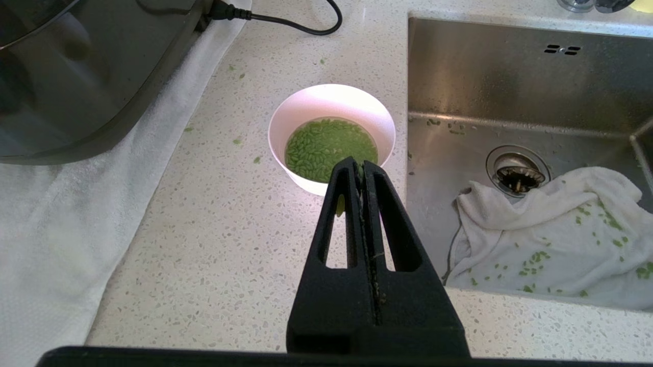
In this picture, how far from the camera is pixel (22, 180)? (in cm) 33.9 cm
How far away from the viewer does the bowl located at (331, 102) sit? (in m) 0.361 m
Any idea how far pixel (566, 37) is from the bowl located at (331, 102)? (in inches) 16.8 in
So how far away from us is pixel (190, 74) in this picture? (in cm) 42.2 cm
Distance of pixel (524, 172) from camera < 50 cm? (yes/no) no
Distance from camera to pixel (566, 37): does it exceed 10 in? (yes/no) yes
